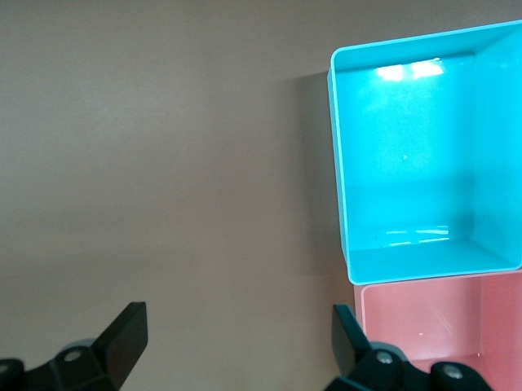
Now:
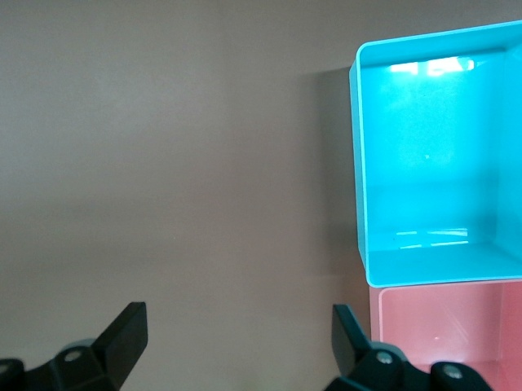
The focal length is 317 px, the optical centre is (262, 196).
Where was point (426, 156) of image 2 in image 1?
[404, 157]
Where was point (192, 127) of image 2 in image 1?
[176, 133]
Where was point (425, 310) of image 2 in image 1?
[408, 307]
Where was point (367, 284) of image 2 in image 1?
[349, 282]
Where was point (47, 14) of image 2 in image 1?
[30, 24]
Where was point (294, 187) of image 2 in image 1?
[277, 190]
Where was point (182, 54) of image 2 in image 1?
[164, 62]
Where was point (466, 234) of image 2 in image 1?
[446, 232]
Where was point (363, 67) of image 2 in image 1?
[338, 71]
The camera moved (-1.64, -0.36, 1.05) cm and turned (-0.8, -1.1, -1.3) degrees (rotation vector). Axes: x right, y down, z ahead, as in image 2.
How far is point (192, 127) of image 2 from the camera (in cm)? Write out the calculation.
In image 1: (176, 133)
Lens distortion: small
Without the rotation = (176, 133) rotated by (0.8, 1.1, 1.3) degrees = (184, 127)
Parallax in x = 184 - 192 = -8 px, too small to triangulate
Depth: about 50.0 cm
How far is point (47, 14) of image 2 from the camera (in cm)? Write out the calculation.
In image 1: (30, 24)
Lens distortion: small
Without the rotation = (30, 24) rotated by (0.8, 1.1, 1.3) degrees = (41, 15)
Parallax in x = 41 - 47 = -6 px, too small to triangulate
Depth: about 47.6 cm
